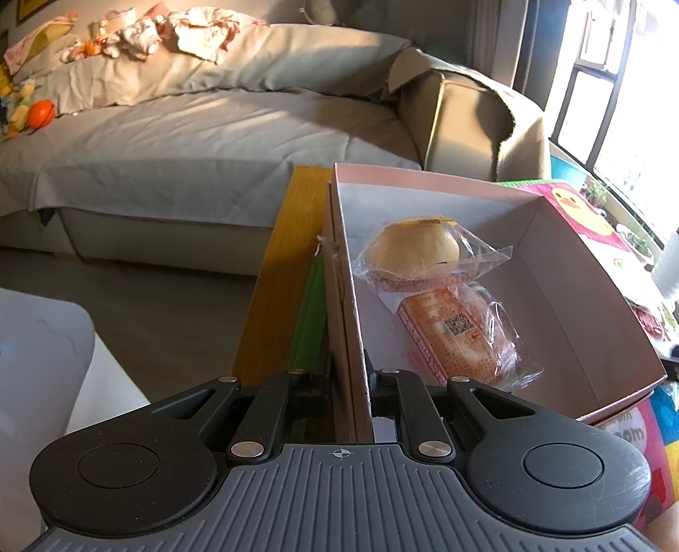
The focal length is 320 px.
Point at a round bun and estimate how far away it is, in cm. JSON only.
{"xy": [411, 250], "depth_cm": 18.9}
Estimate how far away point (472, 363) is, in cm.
16.1
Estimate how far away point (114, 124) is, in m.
0.736
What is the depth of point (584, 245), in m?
0.195
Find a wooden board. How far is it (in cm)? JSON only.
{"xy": [262, 353], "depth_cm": 19.1}
